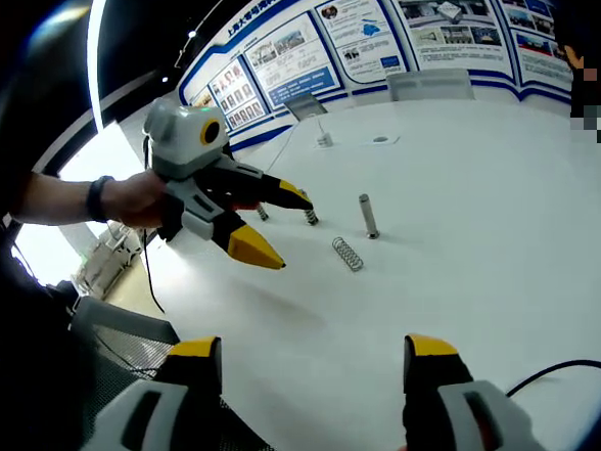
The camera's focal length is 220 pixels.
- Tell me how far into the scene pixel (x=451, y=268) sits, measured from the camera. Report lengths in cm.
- Relative to the camera, pixel (x=451, y=268) sits at a depth of 17.4 centimetres.
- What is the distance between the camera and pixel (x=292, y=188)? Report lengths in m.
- The depth of pixel (x=292, y=188) is 0.250 metres.
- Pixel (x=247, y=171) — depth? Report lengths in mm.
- From the viewpoint of this photo, pixel (x=247, y=171) is 239 millimetres away.
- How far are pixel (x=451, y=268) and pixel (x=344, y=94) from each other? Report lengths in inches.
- Pixel (x=451, y=268) and pixel (x=344, y=94) sit about 95.9 inches from each other.
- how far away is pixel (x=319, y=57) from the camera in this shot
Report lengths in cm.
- Relative to the camera, pixel (x=319, y=57) sits at a depth of 184.5 centimetres.
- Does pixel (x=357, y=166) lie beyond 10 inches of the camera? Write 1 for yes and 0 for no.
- 1
